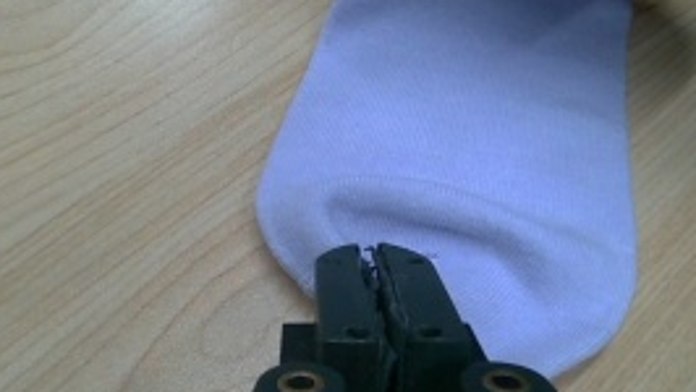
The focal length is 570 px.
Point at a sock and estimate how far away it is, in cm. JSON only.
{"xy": [448, 155], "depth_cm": 12.2}
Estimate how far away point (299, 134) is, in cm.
13.2
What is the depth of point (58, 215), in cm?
12.4
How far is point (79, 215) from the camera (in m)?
0.124
